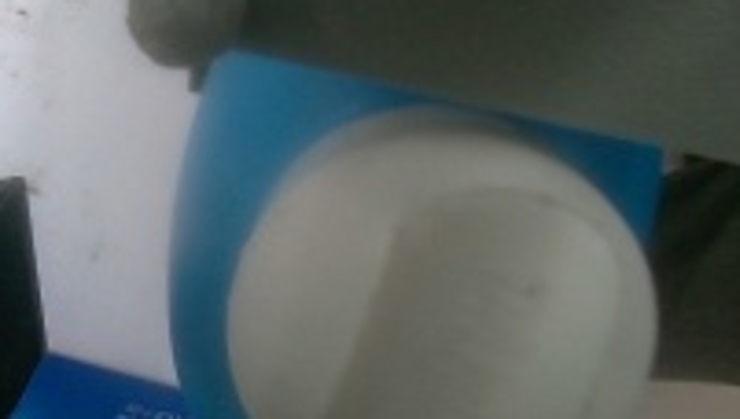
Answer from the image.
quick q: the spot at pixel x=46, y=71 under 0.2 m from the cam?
no

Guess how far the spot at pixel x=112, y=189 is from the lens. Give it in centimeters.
That's 35.8 cm.

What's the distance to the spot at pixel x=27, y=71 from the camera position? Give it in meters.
I'd say 0.342 m.

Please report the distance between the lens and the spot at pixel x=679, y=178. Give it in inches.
21.3 in or so.

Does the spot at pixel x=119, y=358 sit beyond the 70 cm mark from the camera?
no

